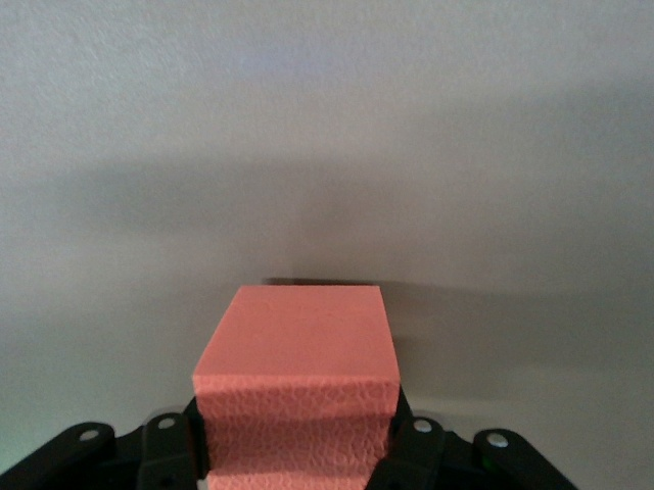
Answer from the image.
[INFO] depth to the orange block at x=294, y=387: 11.0 centimetres
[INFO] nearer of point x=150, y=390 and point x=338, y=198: point x=338, y=198
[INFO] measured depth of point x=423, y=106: 14.3 centimetres
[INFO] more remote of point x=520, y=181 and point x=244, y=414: point x=520, y=181
